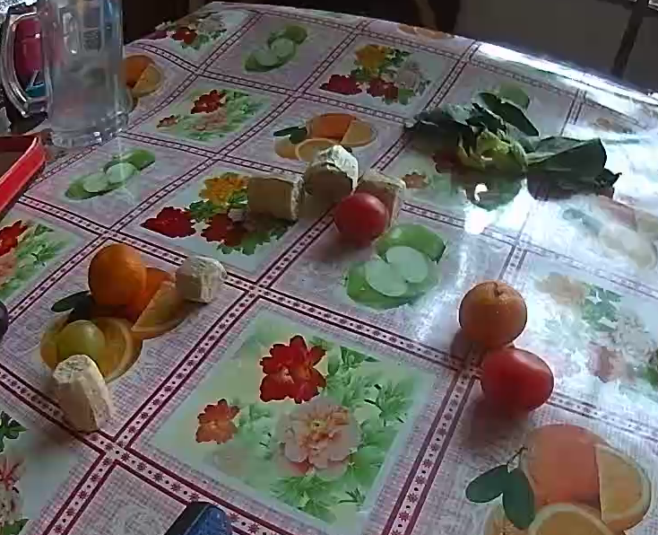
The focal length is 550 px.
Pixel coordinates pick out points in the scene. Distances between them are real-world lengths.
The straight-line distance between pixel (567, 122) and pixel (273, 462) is 41.5 centimetres.
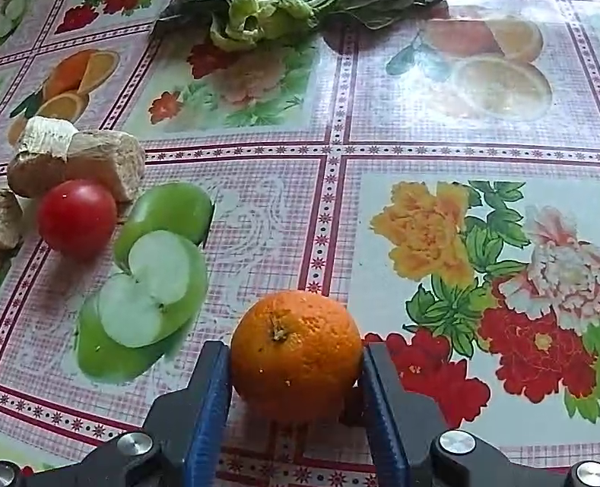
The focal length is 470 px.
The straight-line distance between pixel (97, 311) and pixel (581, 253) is 17.2 centimetres.
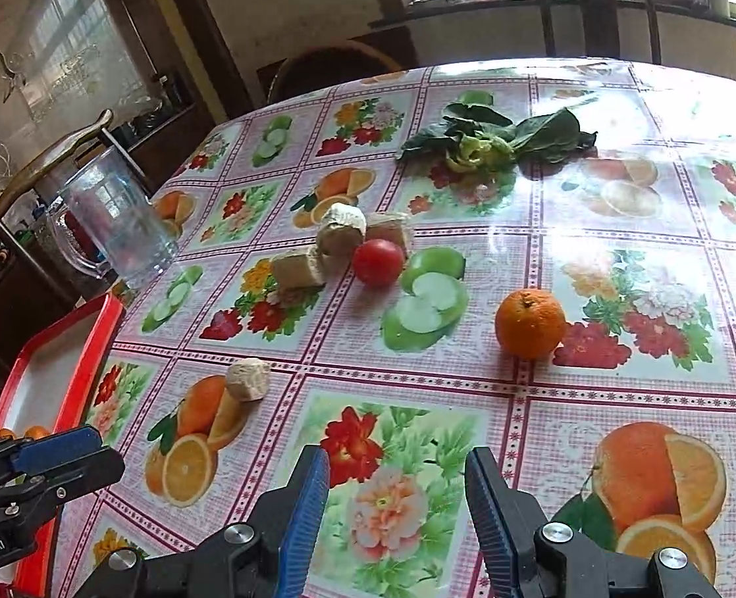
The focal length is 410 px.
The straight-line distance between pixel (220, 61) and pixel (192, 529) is 190.5 centimetres.
